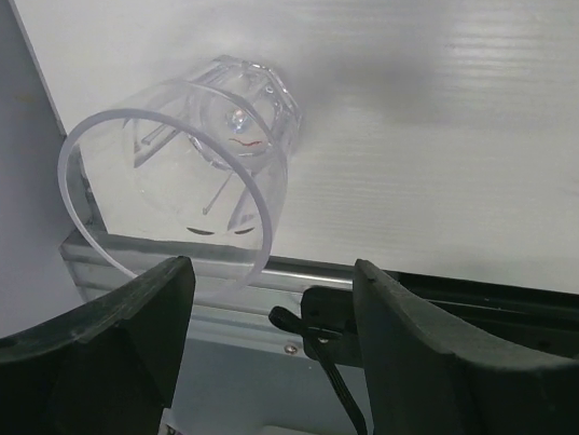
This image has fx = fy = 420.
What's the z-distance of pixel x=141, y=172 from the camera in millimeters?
The camera is 266 mm from pixel x=141, y=172.
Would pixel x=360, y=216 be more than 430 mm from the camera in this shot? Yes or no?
no
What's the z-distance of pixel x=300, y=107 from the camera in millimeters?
Estimated at 212 mm.
